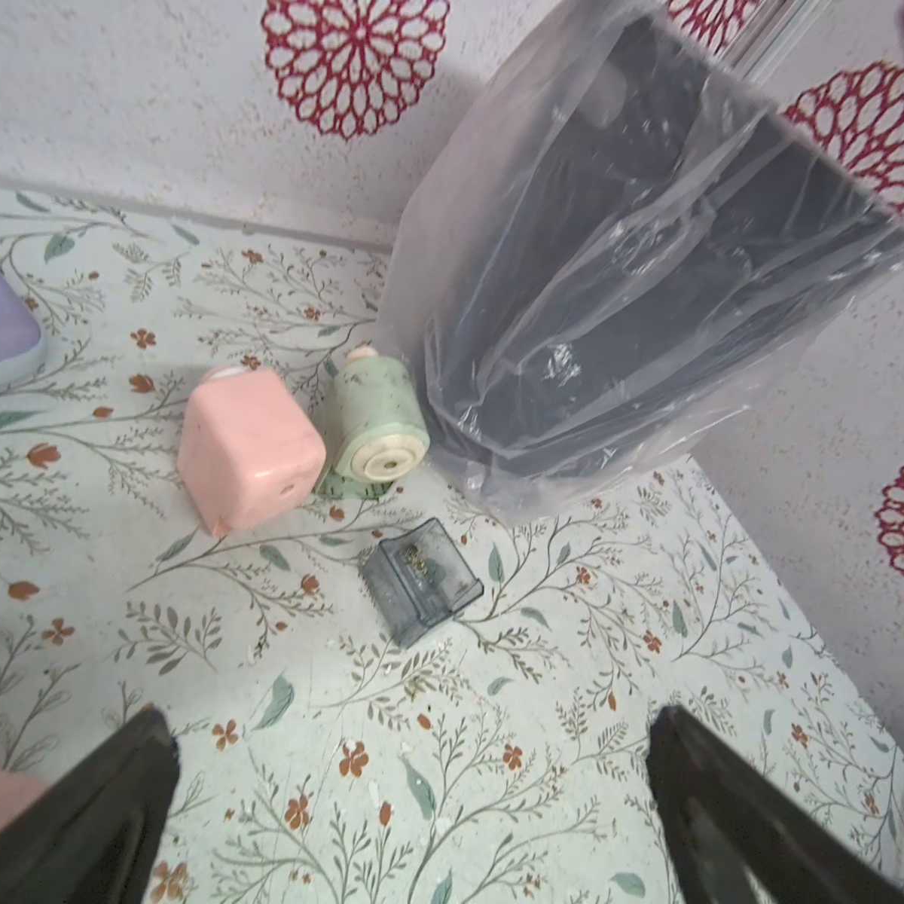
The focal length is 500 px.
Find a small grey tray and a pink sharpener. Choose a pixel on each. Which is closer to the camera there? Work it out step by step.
Small grey tray: pixel (419, 579), depth ≈ 33.1 cm
Pink sharpener: pixel (249, 453), depth ≈ 25.0 cm
Compare the depths: 25.0 < 33.1
Closer: pink sharpener
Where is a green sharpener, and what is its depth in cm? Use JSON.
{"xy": [375, 418], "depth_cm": 29.6}
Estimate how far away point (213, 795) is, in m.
0.23
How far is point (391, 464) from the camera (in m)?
0.30
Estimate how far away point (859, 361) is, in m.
0.54
